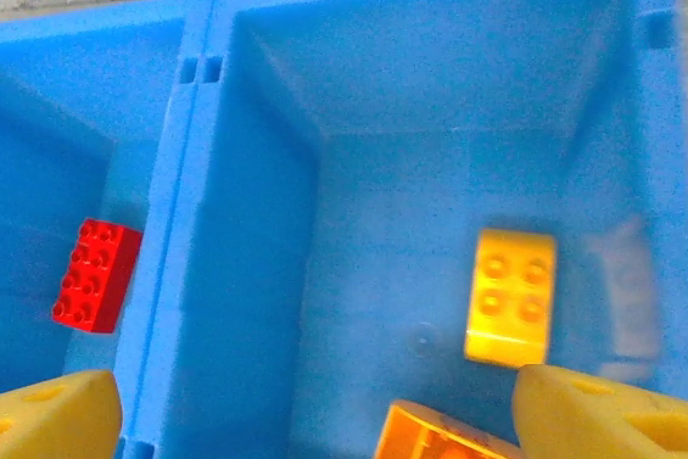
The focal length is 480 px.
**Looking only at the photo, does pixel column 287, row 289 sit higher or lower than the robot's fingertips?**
higher

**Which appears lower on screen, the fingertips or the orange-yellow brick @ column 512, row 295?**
the fingertips

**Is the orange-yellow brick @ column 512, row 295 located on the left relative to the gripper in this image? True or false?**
false

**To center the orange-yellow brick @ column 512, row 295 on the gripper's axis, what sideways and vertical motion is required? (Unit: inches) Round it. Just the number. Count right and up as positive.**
(3, -2)

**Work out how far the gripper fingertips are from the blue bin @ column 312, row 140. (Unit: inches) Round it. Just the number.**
7

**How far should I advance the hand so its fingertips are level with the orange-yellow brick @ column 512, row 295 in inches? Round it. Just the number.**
4

